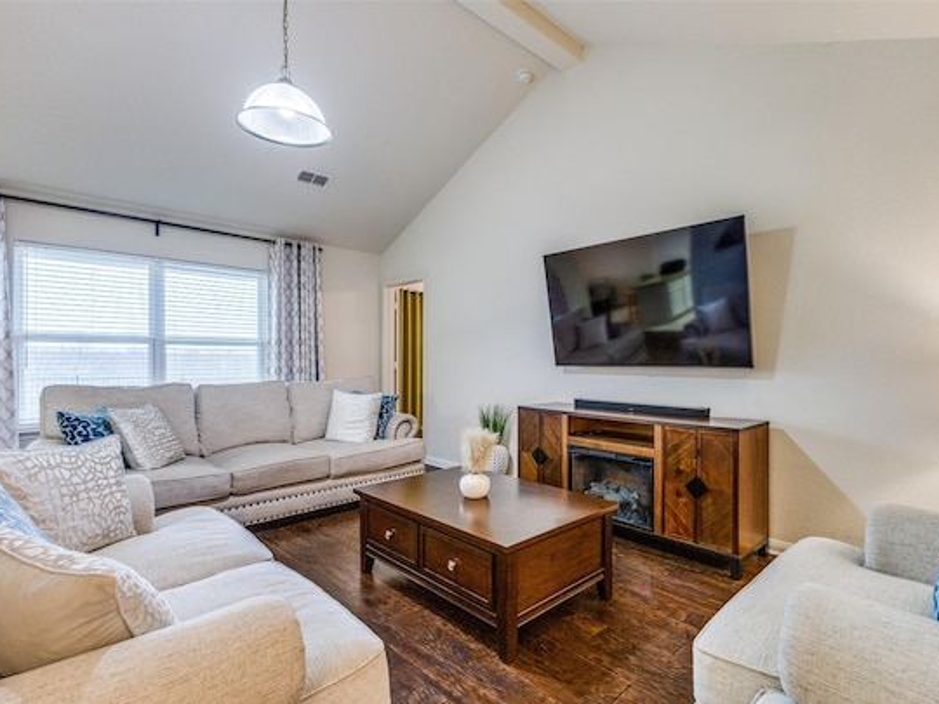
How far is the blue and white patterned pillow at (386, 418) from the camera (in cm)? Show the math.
Opposite edges: (390, 393), (382, 439)
Real size ≈ 38.9 cm
Apparent size = √((390 - 382)² + (439 - 393)²) = 47 px
Focal length ≈ 490 px
Distance from the camera = focal length · real size / apparent size = 490 · 38.9 / 47 = 405.6 cm
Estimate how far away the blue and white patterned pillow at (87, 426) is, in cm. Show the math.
Opposite edges: (58, 428), (111, 425)
Real size ≈ 31.5 cm
Apparent size = √((111 - 58)² + (428 - 425)²) = 53 px
Distance from the camera = focal length · real size / apparent size = 490 · 31.5 / 53 = 291.2 cm
